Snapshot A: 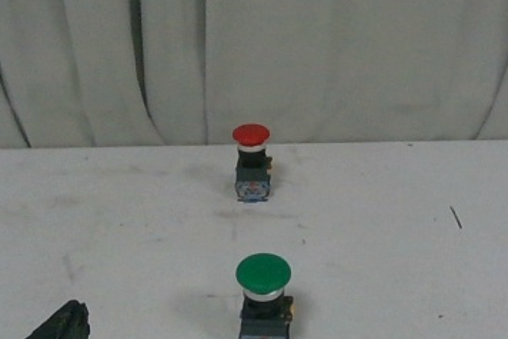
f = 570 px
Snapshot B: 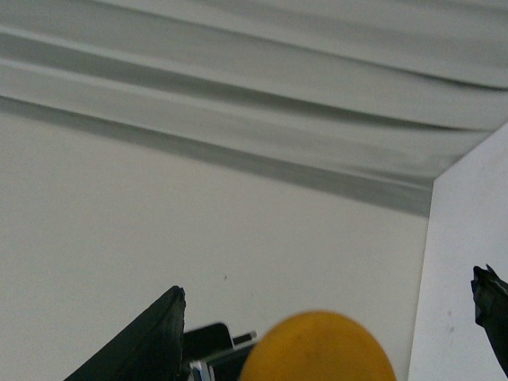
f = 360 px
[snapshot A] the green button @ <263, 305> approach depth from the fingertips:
22 cm.
